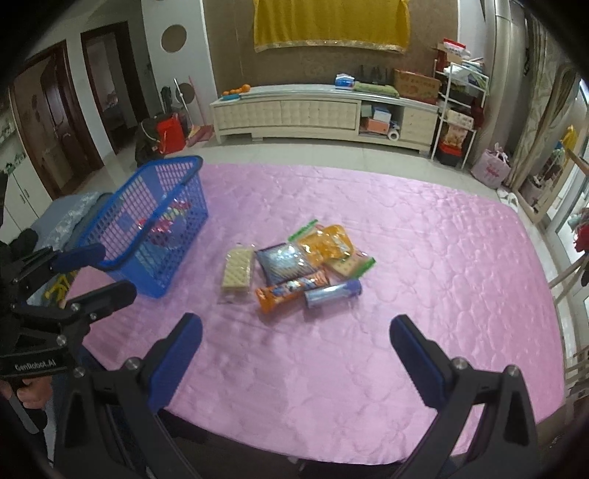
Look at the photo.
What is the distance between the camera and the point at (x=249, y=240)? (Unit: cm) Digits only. 38.4
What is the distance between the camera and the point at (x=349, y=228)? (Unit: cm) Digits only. 38.7
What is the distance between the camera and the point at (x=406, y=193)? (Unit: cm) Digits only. 44.3
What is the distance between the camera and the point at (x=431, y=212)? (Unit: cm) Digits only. 40.4
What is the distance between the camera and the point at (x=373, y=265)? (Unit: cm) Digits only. 33.6
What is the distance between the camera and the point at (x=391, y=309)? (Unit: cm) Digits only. 28.8
